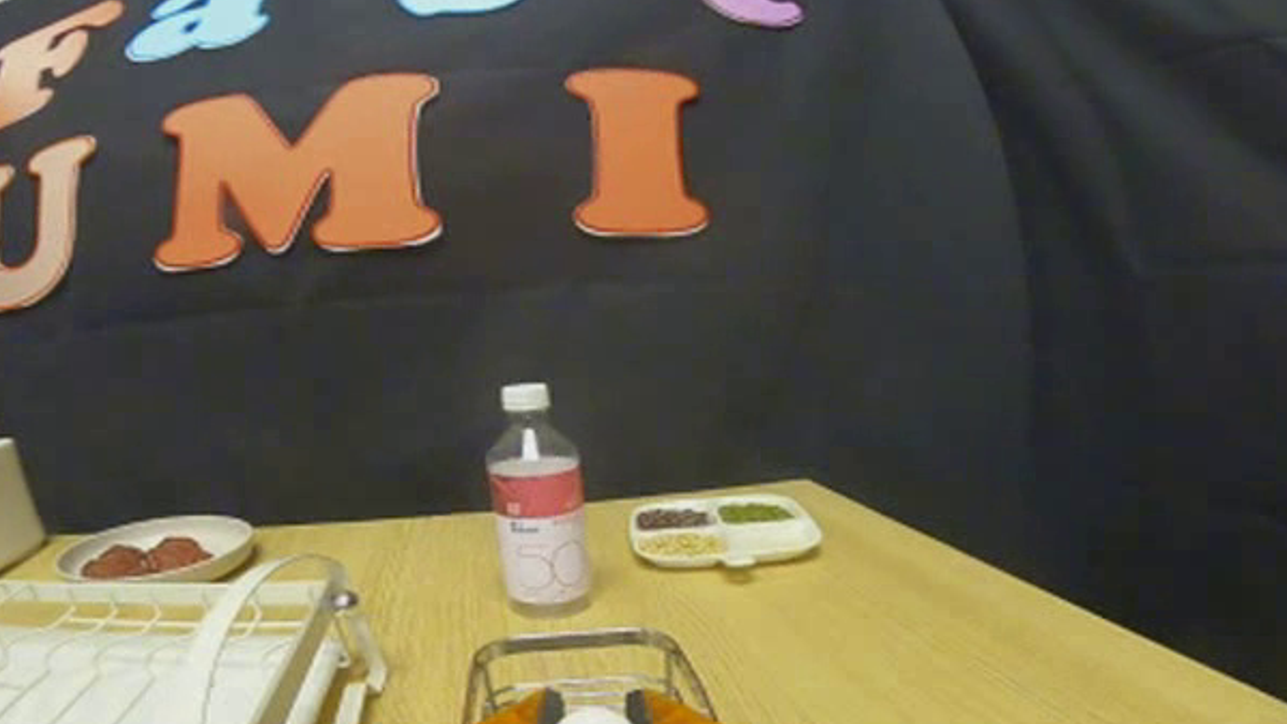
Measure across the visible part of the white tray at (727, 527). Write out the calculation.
True size ~ 16.0 cm
Edge pixels: (628, 541), (817, 524)
Size in the image = sqrt((817 - 628)**2 + (541 - 524)**2) = 190 px
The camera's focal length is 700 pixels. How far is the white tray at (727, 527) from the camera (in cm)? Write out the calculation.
Depth = focal length * true size / size in the image = 700 * 16.0 / 190 = 58.9 cm
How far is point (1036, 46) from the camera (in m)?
0.631
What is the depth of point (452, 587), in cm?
52.9
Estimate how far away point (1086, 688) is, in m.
0.258
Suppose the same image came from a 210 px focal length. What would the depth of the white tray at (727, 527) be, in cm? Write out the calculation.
Depth = focal length * true size / size in the image = 210 * 16.0 / 190 = 17.7 cm
